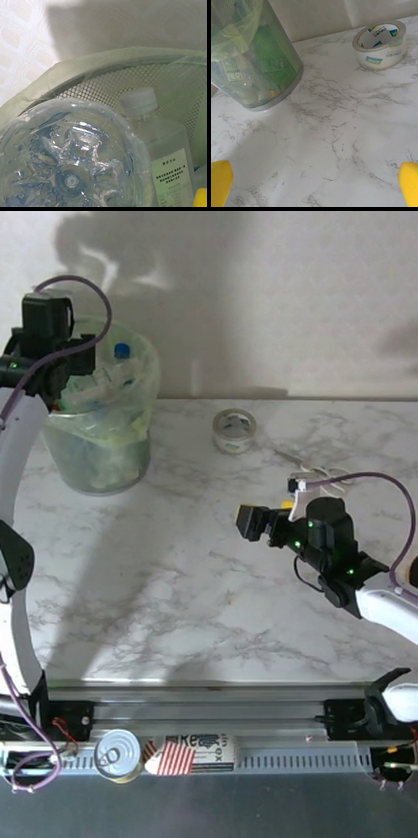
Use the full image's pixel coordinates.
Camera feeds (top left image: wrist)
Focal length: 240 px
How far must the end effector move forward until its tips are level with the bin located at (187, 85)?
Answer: approx. 4.8 inches
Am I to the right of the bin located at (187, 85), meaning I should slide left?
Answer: no
